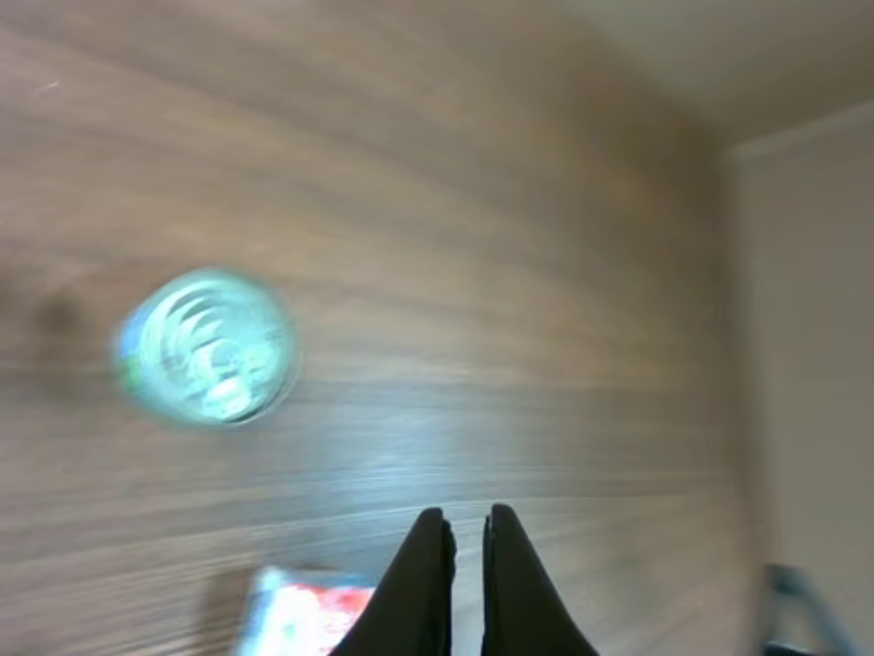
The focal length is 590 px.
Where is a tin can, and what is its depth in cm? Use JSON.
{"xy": [208, 358], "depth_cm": 27.3}
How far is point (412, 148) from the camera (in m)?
0.427
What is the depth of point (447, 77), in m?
0.465
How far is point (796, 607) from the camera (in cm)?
33.8
